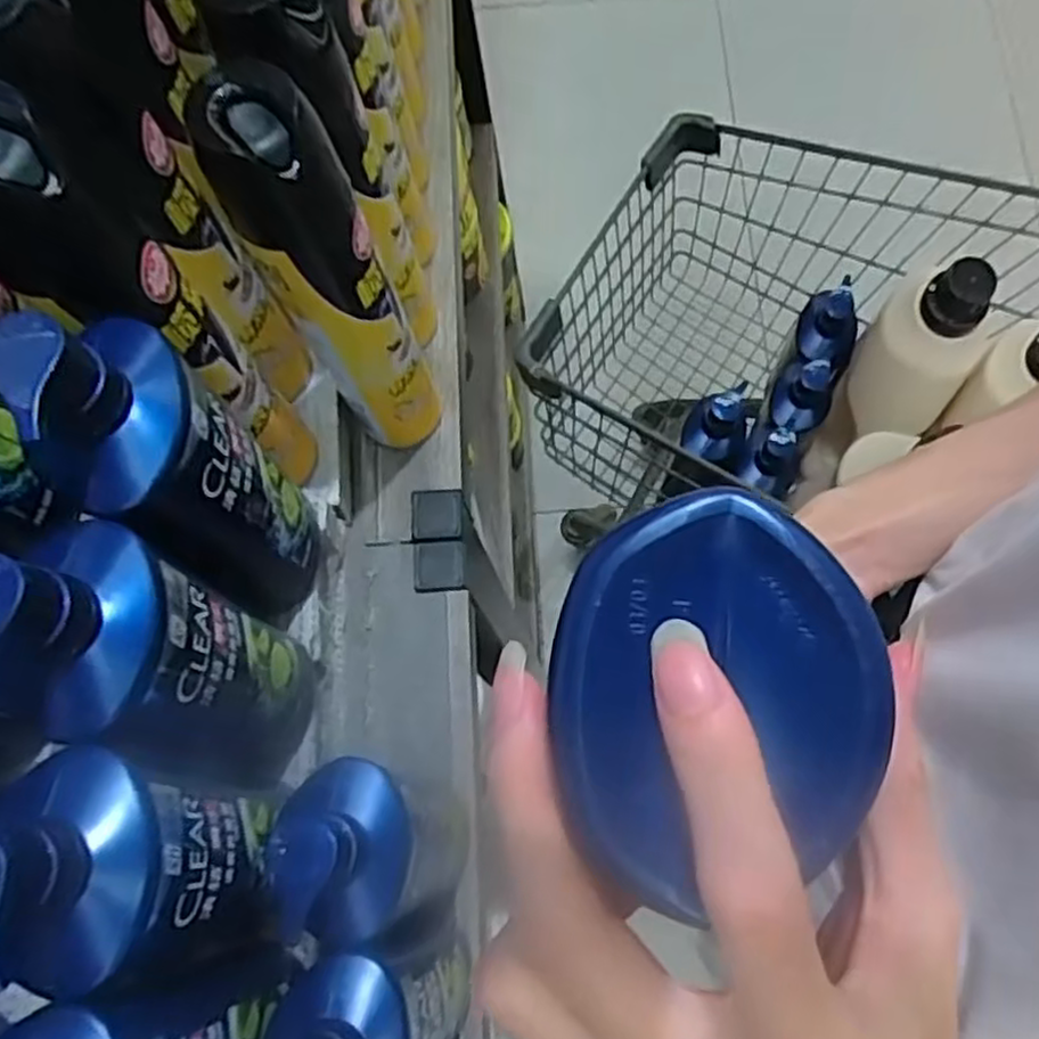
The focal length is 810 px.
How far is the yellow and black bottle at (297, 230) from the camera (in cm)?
49.3
